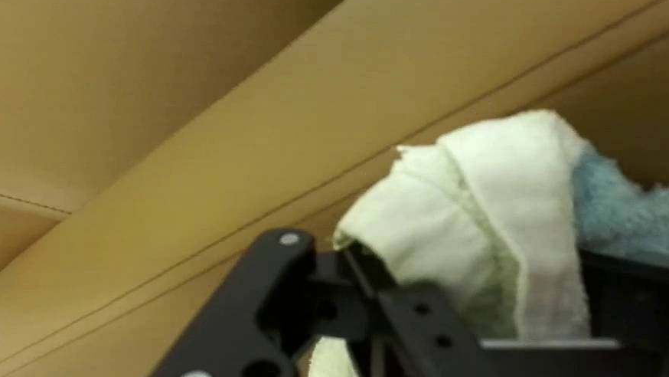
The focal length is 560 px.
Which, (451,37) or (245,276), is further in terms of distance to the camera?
(451,37)

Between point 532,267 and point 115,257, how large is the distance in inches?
7.63

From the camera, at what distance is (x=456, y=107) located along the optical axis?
134mm

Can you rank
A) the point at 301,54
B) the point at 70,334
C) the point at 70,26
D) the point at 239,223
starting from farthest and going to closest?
the point at 70,26 → the point at 70,334 → the point at 301,54 → the point at 239,223

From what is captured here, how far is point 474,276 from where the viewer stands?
0.392 feet

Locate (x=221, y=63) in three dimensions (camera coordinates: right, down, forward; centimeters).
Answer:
(-10.0, -11.2, 50.5)

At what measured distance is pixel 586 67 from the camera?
11.6 centimetres

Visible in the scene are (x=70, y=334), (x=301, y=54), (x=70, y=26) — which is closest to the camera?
(x=301, y=54)

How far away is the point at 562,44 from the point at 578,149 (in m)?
0.02

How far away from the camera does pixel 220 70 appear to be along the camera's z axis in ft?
1.64

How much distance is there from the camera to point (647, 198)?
0.13 meters

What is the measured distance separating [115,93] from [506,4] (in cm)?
35.8

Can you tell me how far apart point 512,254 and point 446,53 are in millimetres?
58

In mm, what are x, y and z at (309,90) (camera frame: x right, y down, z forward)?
(-8, -34, 195)

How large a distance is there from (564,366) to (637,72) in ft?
0.21

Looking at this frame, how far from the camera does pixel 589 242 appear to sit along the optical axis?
13.1 cm

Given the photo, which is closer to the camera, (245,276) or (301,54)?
(245,276)

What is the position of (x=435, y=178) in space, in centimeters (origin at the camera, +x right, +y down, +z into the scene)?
(2.4, -0.2, 12.8)

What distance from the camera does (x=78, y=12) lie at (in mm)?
443

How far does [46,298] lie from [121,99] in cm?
18.1

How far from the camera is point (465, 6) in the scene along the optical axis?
149 mm

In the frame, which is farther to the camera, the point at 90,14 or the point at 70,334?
the point at 90,14

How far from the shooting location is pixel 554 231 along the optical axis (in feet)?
0.38
